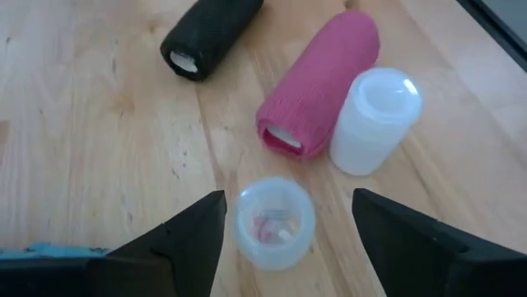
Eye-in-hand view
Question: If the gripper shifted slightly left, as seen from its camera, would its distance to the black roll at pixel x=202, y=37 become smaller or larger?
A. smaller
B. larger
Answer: A

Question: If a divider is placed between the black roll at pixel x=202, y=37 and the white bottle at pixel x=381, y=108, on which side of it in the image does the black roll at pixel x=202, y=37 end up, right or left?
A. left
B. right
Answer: A

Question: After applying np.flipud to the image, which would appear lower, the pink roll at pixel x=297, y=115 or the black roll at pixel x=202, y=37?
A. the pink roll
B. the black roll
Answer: B

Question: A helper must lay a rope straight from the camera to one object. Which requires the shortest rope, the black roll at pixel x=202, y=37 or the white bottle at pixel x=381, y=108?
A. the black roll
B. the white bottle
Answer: B

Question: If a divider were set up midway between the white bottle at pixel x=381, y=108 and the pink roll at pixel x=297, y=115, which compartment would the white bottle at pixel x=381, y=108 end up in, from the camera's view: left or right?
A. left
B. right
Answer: B

